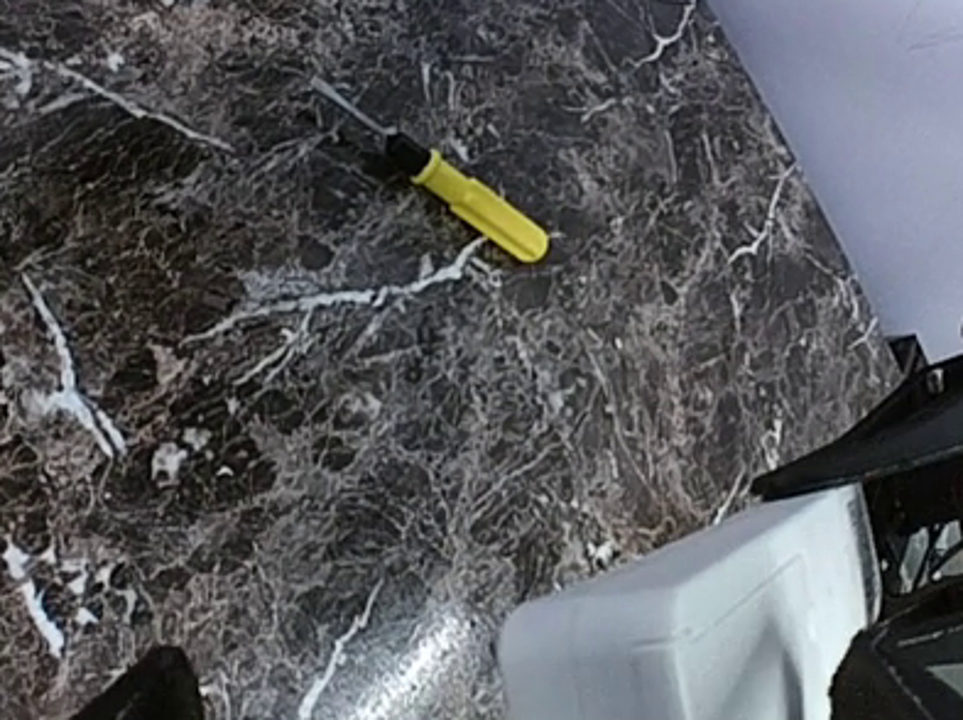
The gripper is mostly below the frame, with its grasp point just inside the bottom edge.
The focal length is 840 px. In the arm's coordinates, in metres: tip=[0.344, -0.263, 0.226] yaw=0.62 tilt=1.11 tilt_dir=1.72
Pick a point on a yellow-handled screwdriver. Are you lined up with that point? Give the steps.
Yellow-handled screwdriver: pixel (474, 202)
Going straight down, the gripper lands at: (521, 693)
Error right in the picture ≈ 0.146 m (measured parallel to the ground, though from here the point appears left of the landing spot)
Error up in the picture ≈ 0.219 m
Picture right, in the arm's axes = (cos(yaw), sin(yaw)) = (cos(0.62), sin(0.62)) = (0.814, 0.581)
Picture up, in the arm's axes = (-sin(yaw), cos(yaw)) = (-0.581, 0.814)
Move = error right · picture right + error up · picture up = 0.146 · (0.814, 0.581) + 0.219 · (-0.581, 0.814) = (-0.008, 0.263) m
New position = tip + move = (0.344, -0.263) + (-0.008, 0.263) = (0.336, 0.000) m
Distance to move = √((-0.008)² + 0.263²) = 0.263 m
Lined up (within 0.02 m)? 0.263 ≥ 0.02, so no
